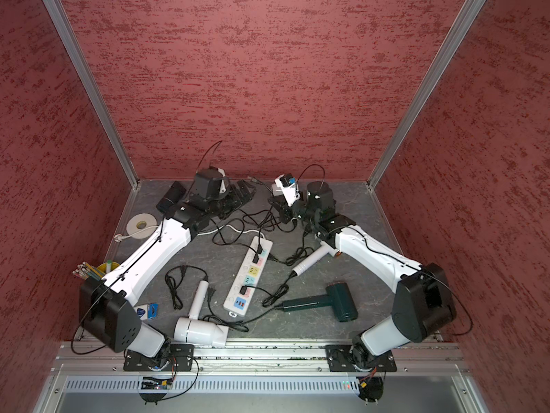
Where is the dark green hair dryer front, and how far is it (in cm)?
(338, 294), 83.5 cm
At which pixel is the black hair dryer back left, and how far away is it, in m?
(167, 203), 1.074 m
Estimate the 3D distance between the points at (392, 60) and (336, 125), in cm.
27.1
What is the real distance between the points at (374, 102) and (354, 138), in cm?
16.6
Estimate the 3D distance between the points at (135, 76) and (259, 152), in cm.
55.9
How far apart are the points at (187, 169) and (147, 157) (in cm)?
19.2
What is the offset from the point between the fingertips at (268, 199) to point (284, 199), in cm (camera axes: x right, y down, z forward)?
3.5, 0.1, -9.3
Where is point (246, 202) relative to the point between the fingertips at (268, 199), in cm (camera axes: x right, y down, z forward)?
-7.7, 1.1, -14.6
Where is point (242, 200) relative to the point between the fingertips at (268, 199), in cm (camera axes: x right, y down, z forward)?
-8.7, 0.5, -14.5
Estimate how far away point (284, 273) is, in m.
0.934
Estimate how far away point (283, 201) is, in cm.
75.0
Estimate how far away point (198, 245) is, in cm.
100.4
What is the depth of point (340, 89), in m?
0.908
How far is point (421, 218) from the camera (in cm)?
93.7
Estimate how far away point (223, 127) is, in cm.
102.8
